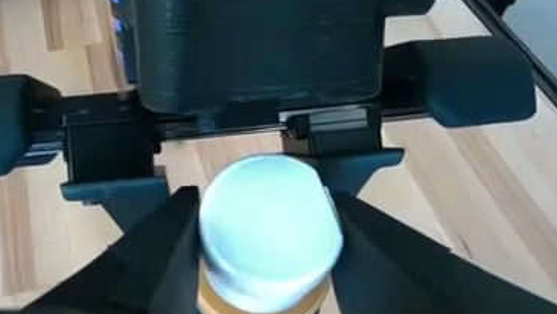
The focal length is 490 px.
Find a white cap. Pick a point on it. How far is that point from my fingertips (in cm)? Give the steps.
Where the fingertips would meet: pixel (264, 209), depth ≈ 11.0 cm
White cap: pixel (270, 226), depth ≈ 9.1 cm
Ahead = object depth − fingertip depth = 9.1 − 11.0 = -1.9 cm
Right of the fingertips ≈ -0.1 cm
Down from the fingertips ≈ 0.0 cm
Straight-line distance = √(ahead² + right² + down²) = √((-1.9)² + (-0.1)² + 0.0²) = 1.9 cm
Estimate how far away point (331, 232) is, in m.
0.092
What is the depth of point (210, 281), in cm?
9.8
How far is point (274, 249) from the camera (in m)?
0.089
